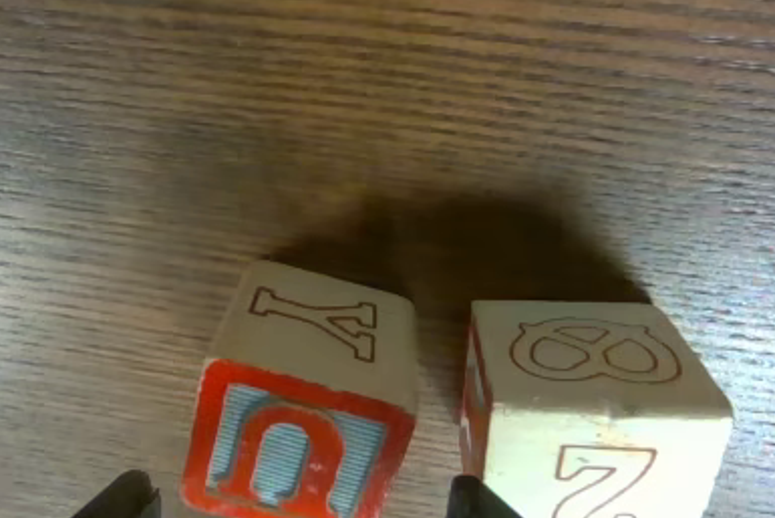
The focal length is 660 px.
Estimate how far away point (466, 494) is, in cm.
8.6
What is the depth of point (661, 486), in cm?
8.8
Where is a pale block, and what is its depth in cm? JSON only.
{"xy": [308, 383], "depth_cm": 8.9}
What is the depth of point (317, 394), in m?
0.089
